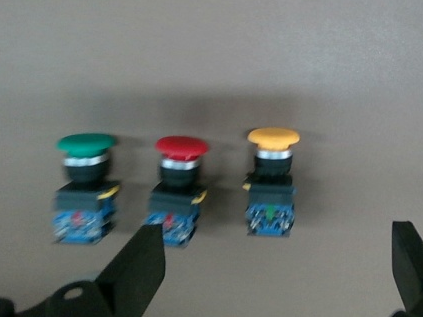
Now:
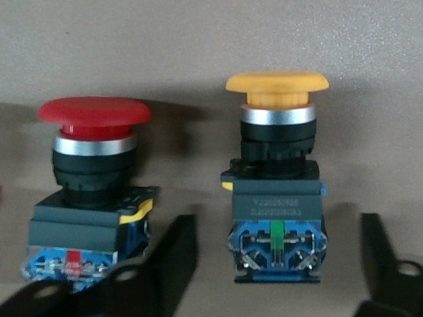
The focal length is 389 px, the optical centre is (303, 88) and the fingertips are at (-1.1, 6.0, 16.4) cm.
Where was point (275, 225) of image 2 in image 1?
[269, 207]
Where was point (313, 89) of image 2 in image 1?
[291, 142]
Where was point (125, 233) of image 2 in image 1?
[193, 208]
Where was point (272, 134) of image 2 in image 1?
[270, 163]
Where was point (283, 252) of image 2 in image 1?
[272, 221]
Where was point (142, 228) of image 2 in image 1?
[199, 205]
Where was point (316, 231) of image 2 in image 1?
[289, 211]
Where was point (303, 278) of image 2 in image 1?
[281, 234]
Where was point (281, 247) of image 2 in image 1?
[271, 218]
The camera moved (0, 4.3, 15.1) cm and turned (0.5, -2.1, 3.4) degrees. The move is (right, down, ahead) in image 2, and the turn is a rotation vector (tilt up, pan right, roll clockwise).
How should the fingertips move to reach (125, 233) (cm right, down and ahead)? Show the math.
Match in image 1: (193, 208)
Lens distortion: small
Without the rotation = (193, 208) rotated by (-0.5, 2.1, -3.4) degrees = (215, 216)
Shift in x = 215 − 125 = 90 px
Pixels from centre = 215 − 303 = -88 px
Depth = (focal length × move right − pixels from centre × move ahead) ÷ shift = (389 × 0 − (-88) × 15.1) ÷ 90 = (0 − (-1328.8)) ÷ 90 = 1328.8 ÷ 90 = 14.8 cm
Right of the camera = (x − centre x) × depth ÷ focal length = (125 − 303) × 14.8 ÷ 389 = -6.8 cm
Down from the camera = (y − centre y) × depth ÷ focal length = (233 − 88) × 14.8 ÷ 389 = 5.5 cm
From the fingertips = (right, down, depth) − fingertips = (-6.8, 5.5, 14.8) − (-1.1, 6.0, 16.4) = (-5.7, -0.5, -1.6) cm
Between the fingers? no
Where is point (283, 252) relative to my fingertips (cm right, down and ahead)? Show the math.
Match in image 1: (272, 221)
Lens distortion: small, but the parallax is too slight for a reliable depth
Estimated depth ≈ 14.6 cm
Right of the camera = (x − centre x) × depth ÷ focal length = (283 − 303) × 14.6 ÷ 389 = -0.8 cm
Down from the camera = (y − centre y) × depth ÷ focal length = (252 − 88) × 14.6 ÷ 389 = 6.2 cm
From the fingertips = (right, down, depth) − fingertips = (-0.8, 6.2, 14.6) − (-1.1, 6.0, 16.4) = (0.3, 0.2, -1.8) cm
Between the fingers? yes
